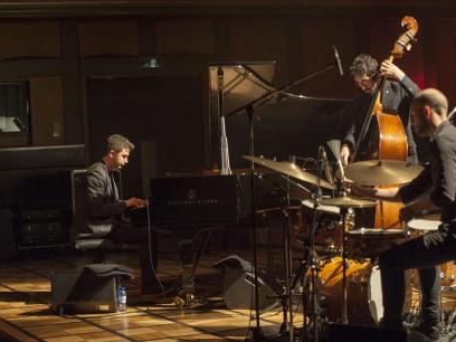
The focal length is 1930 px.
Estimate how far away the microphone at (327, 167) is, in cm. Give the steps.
Opposite edges: (322, 146), (331, 184)
Physical size across the line of sight ~ 22.5 cm
Apparent size = sqrt((331 - 322)**2 + (184 - 146)**2) = 39 px
Distance from the camera = focal length * physical size / apparent size = 1930 * 22.5 / 39 = 1113.5 cm
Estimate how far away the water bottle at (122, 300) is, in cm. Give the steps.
Opposite edges: (122, 286), (122, 311)
Physical size across the line of sight ~ 18.2 cm
Apparent size = 311 - 286 = 25 px
Distance from the camera = focal length * physical size / apparent size = 1930 * 18.2 / 25 = 1405.0 cm
